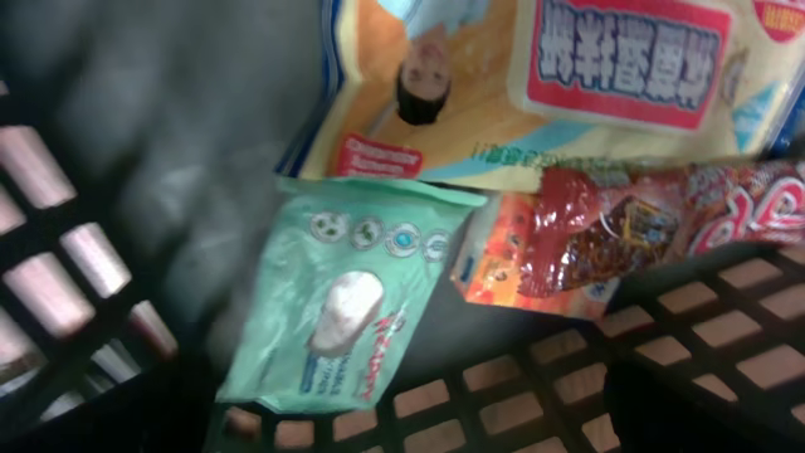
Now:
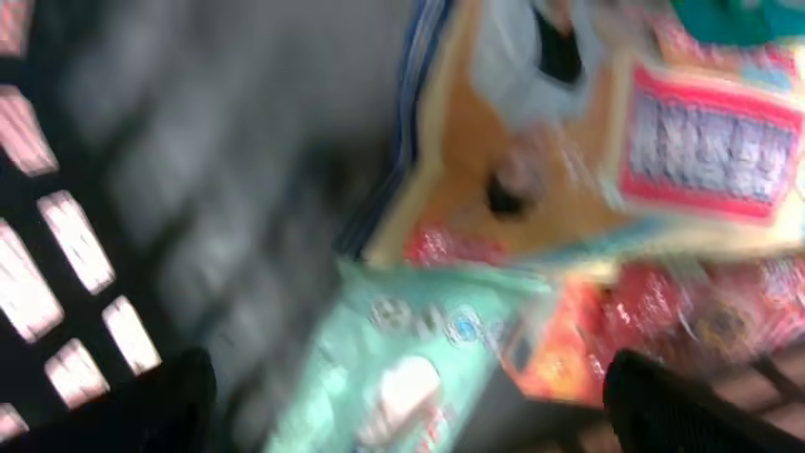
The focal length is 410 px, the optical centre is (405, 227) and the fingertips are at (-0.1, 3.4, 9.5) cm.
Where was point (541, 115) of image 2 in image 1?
[441, 18]
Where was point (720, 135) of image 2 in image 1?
[636, 39]
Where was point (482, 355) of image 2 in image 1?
[422, 266]
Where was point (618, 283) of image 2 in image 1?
[539, 190]
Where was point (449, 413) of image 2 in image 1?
[397, 321]
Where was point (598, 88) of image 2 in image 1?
out of view
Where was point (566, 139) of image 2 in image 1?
[466, 41]
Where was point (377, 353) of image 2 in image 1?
[319, 263]
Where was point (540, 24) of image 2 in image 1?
out of view
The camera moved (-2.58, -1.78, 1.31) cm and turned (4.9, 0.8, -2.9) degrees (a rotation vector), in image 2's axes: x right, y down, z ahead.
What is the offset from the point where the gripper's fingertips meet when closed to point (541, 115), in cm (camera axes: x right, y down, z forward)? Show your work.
Same point in image 1: (441, 18)
Lens distortion: small
Without the rotation = (441, 18) rotated by (-4.9, -0.8, 2.9) degrees = (443, 62)
Disparity in x = 443 − 541 = -98 px
Pixels from centre = 443 − 405 = 38 px
Depth = (focal length × move right − pixels from centre × move ahead) / disparity = (410 × (-2.58) − 38 × 1.31) / (-98) = (-1057.8 − 49.78) / (-98) = -1107.58 / (-98) = 11.3 cm
Right of the camera = (x − centre x) × depth / focal length = (541 − 405) × 11.3 / 410 = 3.7 cm
Down from the camera = (y − centre y) × depth / focal length = (115 − 227) × 11.3 / 410 = -3.1 cm
From the fingertips = (right, down, depth) − fingertips = (3.7, -3.1, 11.3) − (-0.1, 3.4, 9.5) = (3.8, -6.5, 1.8) cm
Would the fingertips close on that exact spot? no
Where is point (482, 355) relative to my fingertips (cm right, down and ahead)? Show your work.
Same point in image 1: (422, 266)
Lens distortion: small
Without the rotation = (422, 266) rotated by (-4.9, -0.8, 2.9) degrees = (414, 302)
Disparity in x = 414 − 482 = -68 px
Pixels from centre = 414 − 405 = 9 px
Depth = (focal length × move right − pixels from centre × move ahead) / disparity = (410 × (-2.58) − 9 × 1.31) / (-68) = (-1057.8 − 11.79) / (-68) = -1069.59 / (-68) = 15.7 cm
Right of the camera = (x − centre x) × depth / focal length = (482 − 405) × 15.7 / 410 = 2.9 cm
Down from the camera = (y − centre y) × depth / focal length = (355 − 227) × 15.7 / 410 = 4.9 cm
From the fingertips = (right, down, depth) − fingertips = (2.9, 4.9, 15.7) − (-0.1, 3.4, 9.5) = (3.0, 1.5, 6.2) cm
Would the fingertips close on that exact spot? no
